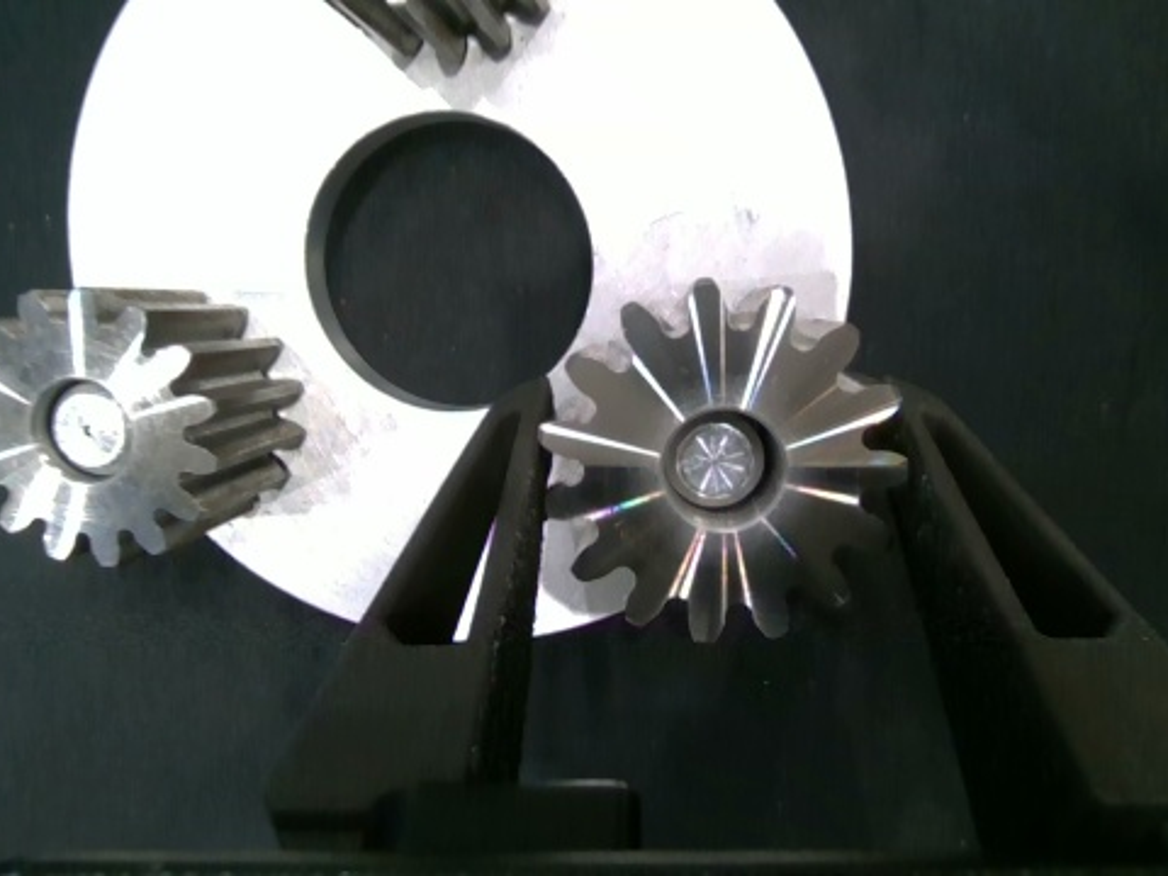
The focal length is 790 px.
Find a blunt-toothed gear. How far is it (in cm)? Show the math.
Position in the image: (130, 429)
Edge pixels: (126, 290), (126, 556)
Size in pixels = 556 − 290 = 266 px
Actual size ≈ 4.0 cm
Depth = focal length × actual size ÷ size in pixels = 790 × 4.0 ÷ 266 = 11.9 cm
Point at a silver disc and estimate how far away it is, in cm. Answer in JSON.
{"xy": [660, 88], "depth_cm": 12.7}
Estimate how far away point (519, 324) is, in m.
0.14
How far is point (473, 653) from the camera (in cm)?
7.4
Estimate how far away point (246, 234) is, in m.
0.14
